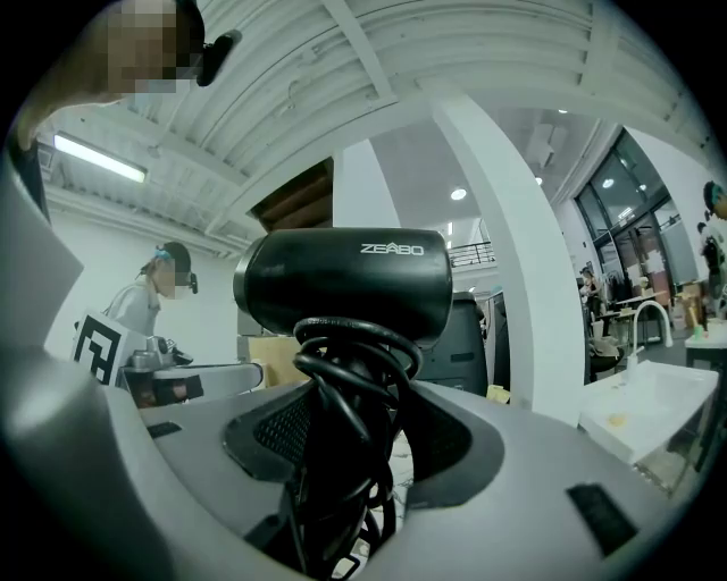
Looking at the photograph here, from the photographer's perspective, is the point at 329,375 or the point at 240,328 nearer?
the point at 329,375

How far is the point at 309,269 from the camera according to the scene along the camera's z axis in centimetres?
9.8

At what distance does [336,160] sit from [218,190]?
1554mm

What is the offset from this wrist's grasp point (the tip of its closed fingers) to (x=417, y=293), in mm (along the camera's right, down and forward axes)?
(37, -54, -13)

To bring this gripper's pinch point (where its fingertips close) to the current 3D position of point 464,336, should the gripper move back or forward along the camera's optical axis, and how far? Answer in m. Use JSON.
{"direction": "forward", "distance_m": 0.647}

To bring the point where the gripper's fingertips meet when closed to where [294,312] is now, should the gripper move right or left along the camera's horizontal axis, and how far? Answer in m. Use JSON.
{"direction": "left", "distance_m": 0.035}

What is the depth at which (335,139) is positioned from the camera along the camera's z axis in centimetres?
105.8

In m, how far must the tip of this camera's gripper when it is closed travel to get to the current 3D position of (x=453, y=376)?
0.840

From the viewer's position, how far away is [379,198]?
2011 millimetres

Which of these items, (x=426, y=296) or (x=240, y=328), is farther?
(x=240, y=328)

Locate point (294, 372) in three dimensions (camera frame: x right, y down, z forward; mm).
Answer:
(-338, 382, 758)

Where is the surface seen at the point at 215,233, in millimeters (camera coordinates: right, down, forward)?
(-2074, -858, 1860)

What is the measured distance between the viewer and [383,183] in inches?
94.92

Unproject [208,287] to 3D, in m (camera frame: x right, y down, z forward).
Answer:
(-2.531, -0.113, 2.212)

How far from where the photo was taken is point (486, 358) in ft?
3.536

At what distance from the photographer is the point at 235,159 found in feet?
3.947

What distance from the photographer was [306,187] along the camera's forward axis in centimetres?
157.9

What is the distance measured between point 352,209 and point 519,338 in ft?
4.002

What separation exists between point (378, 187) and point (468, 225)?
498.4 centimetres

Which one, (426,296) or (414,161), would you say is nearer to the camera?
(426,296)

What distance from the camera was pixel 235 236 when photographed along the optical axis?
2.085 m

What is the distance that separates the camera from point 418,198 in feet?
15.888

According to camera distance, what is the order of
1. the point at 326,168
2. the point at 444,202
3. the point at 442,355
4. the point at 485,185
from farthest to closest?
the point at 444,202 > the point at 326,168 > the point at 442,355 > the point at 485,185

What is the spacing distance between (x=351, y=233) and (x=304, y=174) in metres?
2.008

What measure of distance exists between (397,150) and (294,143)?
3443 millimetres

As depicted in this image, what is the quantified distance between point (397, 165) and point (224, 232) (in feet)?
13.805

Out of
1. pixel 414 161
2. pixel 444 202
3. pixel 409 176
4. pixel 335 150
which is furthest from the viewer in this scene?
pixel 444 202
